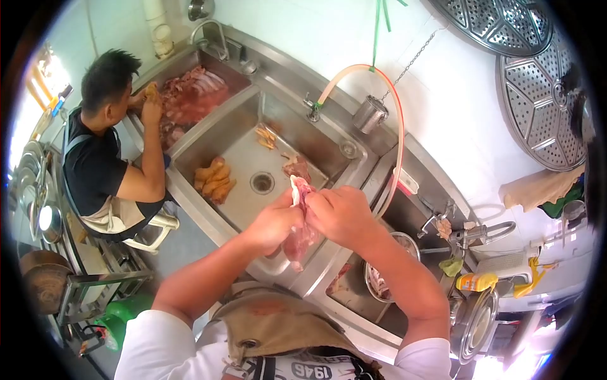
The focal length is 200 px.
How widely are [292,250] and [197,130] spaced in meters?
0.566

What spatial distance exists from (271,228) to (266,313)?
0.523ft

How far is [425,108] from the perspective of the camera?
0.515m

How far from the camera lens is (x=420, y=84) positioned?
0.469 m

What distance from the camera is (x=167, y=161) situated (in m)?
0.598

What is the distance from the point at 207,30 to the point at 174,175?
974 millimetres

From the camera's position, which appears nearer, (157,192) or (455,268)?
(157,192)

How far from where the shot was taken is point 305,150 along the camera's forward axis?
0.971 metres

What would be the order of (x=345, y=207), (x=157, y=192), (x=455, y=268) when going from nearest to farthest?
(x=345, y=207), (x=157, y=192), (x=455, y=268)

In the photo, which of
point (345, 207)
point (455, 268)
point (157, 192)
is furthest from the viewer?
point (455, 268)

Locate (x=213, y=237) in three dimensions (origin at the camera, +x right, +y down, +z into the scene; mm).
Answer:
(-276, 160, 533)

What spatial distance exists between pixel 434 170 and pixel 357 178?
0.321 metres

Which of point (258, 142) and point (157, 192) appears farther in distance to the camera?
point (258, 142)

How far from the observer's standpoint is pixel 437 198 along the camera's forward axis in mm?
756

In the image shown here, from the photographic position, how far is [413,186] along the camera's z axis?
0.734 m

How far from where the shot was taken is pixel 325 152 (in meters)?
0.910

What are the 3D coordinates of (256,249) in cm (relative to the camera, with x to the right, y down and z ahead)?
(-6.7, 9.0, 25.8)

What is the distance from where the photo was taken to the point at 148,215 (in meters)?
0.547

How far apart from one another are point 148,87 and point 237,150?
578 millimetres

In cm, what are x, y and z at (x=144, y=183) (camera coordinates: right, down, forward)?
(-52.7, -0.5, 47.9)

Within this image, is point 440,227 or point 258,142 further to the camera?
point 258,142

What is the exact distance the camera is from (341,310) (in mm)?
547

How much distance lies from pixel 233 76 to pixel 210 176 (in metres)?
0.734
